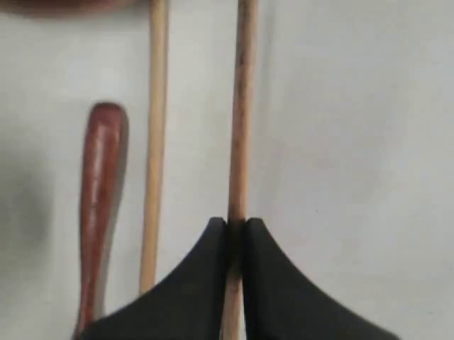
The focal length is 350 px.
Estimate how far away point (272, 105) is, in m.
0.16
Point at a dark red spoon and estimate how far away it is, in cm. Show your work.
Location: (99, 198)
Endpoints: (79, 220), (115, 222)
Span in pixels = sqrt((115 - 79)^2 + (222 - 220)^2) = 36 px
Real span: about 1.7 cm
Depth = focal length * real span / span in pixels = 350 * 1.7 / 36 = 16.5 cm
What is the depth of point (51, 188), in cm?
16.6
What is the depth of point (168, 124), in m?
0.16
